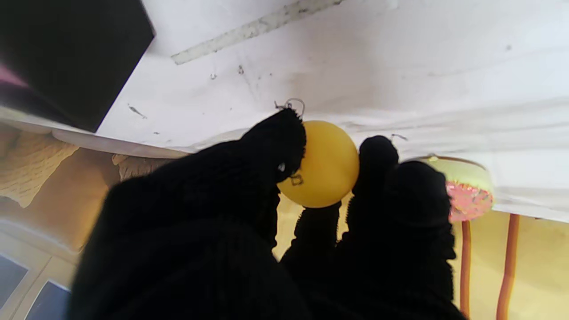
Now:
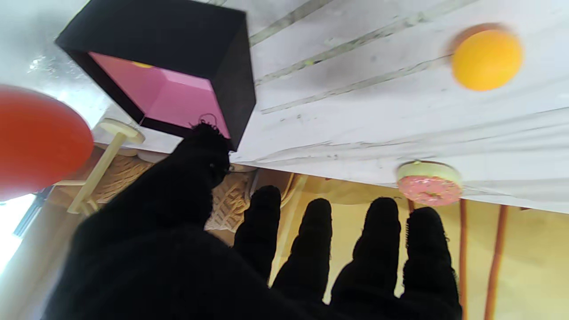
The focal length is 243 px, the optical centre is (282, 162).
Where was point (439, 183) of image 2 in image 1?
[468, 193]
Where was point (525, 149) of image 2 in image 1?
out of view
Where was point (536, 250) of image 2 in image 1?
[554, 271]
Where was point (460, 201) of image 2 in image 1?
hidden
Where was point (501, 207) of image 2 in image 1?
[511, 216]
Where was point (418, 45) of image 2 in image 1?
out of view
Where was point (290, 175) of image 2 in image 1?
hidden
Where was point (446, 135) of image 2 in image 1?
[506, 114]
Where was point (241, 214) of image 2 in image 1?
hidden
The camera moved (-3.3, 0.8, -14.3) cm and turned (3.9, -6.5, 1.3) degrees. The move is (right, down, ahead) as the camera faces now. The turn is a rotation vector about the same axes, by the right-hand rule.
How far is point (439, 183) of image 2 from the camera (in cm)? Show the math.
Match in image 1: (468, 193)
Lens distortion: small
Corrected for the turn = (468, 193) rotated by (-3.9, 6.5, -1.3) degrees = (520, 209)
Parallax in x = 520 - 439 = 81 px
Pixels from centre = 520 - 282 = 238 px
Depth = (focal length × move right - pixels from centre × move ahead) / parallax = (243 × (-3.3) - 238 × (-14.3)) / 81 = (-801.9 - (-3403.4)) / 81 = 2601.5 / 81 = 32.1 cm
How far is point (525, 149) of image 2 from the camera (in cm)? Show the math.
Match in image 1: out of view, so can't triangulate
Estimated depth ≈ 26.1 cm
